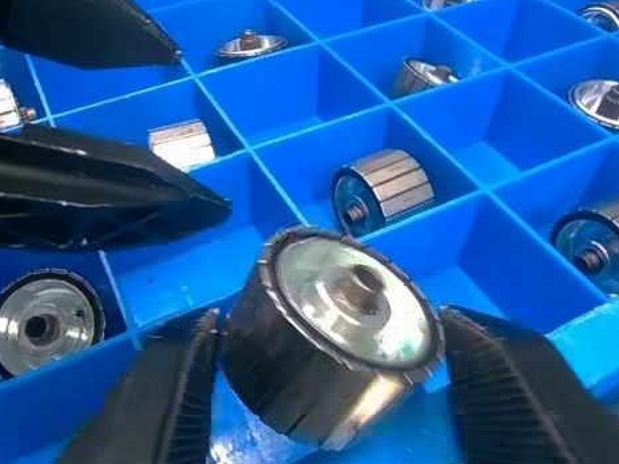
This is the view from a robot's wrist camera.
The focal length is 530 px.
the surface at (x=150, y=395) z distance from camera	6.9 centimeters
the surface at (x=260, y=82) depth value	21.2 centimeters
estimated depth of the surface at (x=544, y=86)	21.9 centimeters
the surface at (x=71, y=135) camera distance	10.4 centimeters
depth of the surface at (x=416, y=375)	8.5 centimeters
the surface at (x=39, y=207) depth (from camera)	10.0 centimeters
